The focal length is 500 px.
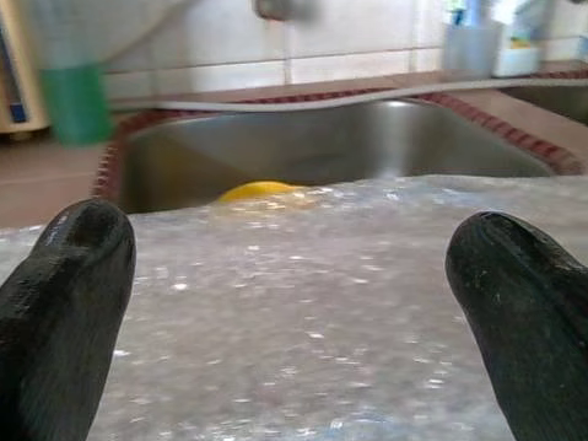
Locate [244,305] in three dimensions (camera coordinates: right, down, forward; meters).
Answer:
(-0.025, 0.042, 0.246)

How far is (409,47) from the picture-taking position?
0.734 metres

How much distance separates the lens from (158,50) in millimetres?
653

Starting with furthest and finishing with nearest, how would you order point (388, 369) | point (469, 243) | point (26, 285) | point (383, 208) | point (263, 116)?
point (263, 116), point (383, 208), point (388, 369), point (469, 243), point (26, 285)

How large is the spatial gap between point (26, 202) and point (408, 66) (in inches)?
22.26

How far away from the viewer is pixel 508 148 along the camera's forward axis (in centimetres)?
51.7

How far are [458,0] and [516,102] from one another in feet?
0.478

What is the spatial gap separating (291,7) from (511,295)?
0.657 metres

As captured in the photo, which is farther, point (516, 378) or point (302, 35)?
point (302, 35)

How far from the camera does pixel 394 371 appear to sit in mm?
213

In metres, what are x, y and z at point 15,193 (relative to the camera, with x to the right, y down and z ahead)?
(-0.239, -0.023, 0.411)

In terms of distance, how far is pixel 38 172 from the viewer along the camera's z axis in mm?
450

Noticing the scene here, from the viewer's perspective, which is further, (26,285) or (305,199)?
(305,199)

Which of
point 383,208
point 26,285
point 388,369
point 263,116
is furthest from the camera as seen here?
point 263,116

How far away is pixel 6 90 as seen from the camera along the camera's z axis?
1.547 feet

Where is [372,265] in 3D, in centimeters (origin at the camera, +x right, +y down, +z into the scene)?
(4.1, 2.4, 27.0)

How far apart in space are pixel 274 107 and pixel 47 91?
27.0 centimetres

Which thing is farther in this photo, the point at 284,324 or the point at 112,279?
the point at 284,324

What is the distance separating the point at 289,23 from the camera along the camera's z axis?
677mm

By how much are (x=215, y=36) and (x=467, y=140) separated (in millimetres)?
351

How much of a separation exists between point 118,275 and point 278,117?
569mm

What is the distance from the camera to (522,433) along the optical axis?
8.1 centimetres

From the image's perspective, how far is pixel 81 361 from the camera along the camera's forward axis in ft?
0.240
